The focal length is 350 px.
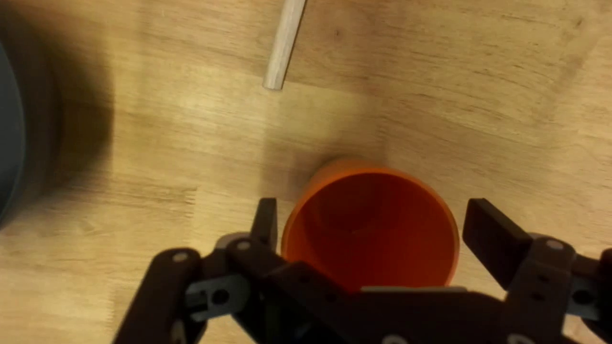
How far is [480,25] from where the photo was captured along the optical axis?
0.21 m

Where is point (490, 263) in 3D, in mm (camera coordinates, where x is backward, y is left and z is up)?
(-139, -72, -35)

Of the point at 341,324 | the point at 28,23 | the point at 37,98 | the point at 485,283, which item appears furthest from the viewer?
the point at 485,283

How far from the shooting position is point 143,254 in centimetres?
24.4

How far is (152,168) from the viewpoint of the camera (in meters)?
0.23

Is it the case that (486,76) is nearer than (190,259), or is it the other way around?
(190,259)

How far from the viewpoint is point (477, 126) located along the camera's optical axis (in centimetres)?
22.1

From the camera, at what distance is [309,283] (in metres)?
0.09

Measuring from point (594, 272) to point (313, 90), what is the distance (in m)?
0.16

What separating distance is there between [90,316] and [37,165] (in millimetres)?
137

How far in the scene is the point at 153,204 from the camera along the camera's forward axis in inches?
9.28

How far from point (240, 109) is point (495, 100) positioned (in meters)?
0.16

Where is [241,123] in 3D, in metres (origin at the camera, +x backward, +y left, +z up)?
(-0.222, 0.042, 0.032)

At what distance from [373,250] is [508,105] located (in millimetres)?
122

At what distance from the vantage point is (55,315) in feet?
0.84

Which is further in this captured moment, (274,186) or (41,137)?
(274,186)

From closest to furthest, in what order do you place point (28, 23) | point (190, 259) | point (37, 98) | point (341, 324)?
point (341, 324), point (190, 259), point (37, 98), point (28, 23)

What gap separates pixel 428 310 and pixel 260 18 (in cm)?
18.3

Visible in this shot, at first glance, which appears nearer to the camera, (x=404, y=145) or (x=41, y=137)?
(x=41, y=137)

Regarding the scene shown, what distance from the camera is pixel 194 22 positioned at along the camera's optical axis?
0.21m

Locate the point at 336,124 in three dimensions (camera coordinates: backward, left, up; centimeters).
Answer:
(-22.2, -1.8, 3.1)

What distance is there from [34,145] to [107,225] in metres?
0.09

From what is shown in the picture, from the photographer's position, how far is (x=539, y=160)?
225mm
